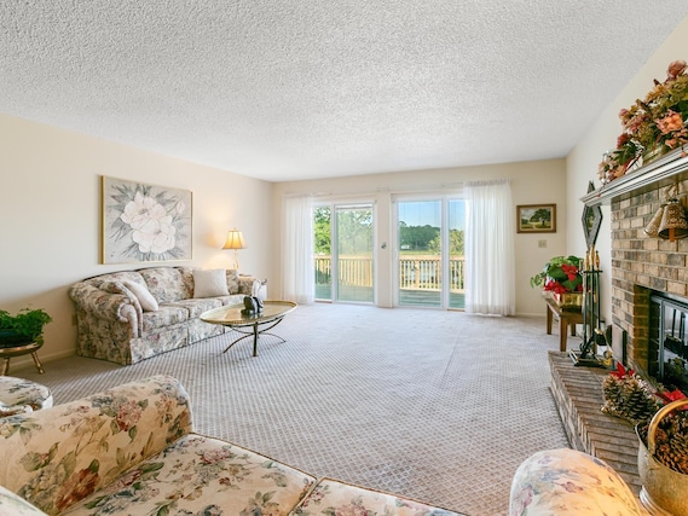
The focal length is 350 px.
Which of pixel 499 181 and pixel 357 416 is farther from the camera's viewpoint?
pixel 499 181

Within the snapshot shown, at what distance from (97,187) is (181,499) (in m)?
3.96

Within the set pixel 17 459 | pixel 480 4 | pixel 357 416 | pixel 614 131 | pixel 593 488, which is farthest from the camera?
pixel 614 131

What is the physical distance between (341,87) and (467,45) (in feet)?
3.03

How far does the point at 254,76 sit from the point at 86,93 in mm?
1373

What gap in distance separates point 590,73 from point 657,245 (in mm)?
1370

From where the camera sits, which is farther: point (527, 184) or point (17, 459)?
point (527, 184)

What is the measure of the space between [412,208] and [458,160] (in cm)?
117

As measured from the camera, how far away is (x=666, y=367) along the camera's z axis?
1.86 meters

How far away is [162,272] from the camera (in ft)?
14.4

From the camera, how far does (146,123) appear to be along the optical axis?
11.1 feet

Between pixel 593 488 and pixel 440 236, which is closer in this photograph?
pixel 593 488

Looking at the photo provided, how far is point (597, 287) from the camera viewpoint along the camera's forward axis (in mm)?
2298

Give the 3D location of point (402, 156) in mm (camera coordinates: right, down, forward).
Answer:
(792, -1370, 4644)

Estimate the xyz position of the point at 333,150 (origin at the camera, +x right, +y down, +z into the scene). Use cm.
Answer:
(-12, -134, 431)

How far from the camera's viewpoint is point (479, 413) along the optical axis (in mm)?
2189

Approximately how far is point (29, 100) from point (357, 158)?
3.31 metres

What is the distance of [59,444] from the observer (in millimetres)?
1046

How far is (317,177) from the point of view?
610 centimetres

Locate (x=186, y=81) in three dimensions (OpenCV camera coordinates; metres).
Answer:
(-1.11, -1.25, 2.50)

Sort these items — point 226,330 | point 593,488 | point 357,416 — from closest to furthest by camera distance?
point 593,488
point 357,416
point 226,330

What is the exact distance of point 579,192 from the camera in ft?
13.1

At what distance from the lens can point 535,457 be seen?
92 centimetres
